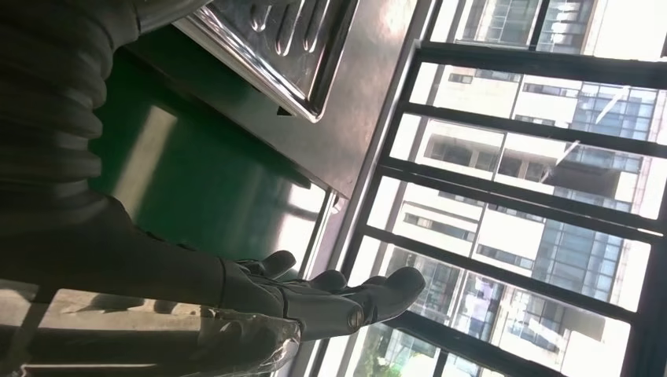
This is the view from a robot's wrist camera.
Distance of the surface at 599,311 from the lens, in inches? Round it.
63
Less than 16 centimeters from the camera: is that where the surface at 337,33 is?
no
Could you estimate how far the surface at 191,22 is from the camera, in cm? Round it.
19
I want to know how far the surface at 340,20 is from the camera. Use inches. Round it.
13
